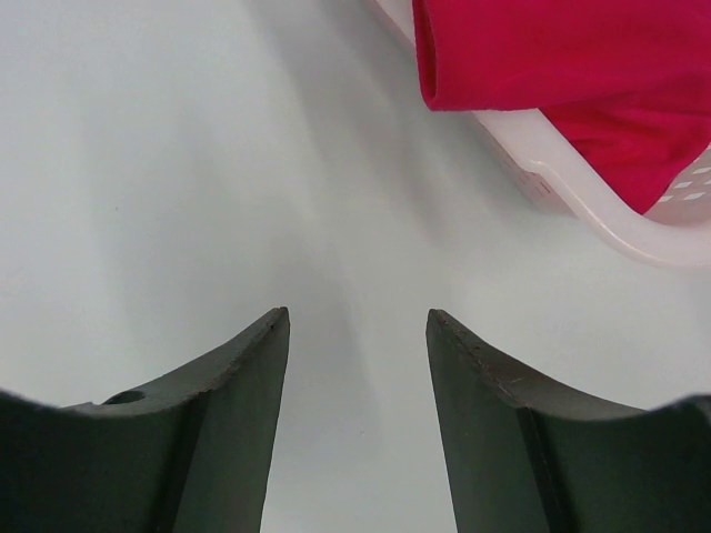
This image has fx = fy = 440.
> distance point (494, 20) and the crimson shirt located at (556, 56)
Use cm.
2.3 centimeters
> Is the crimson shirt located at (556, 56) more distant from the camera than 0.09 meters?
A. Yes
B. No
A.
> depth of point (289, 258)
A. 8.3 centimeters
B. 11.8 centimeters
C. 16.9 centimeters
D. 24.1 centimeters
D.
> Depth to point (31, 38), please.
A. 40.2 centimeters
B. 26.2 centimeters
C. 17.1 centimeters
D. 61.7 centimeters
B.
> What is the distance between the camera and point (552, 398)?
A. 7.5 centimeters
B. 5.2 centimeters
A.
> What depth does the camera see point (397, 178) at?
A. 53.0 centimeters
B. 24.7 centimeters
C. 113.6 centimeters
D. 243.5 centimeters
B.
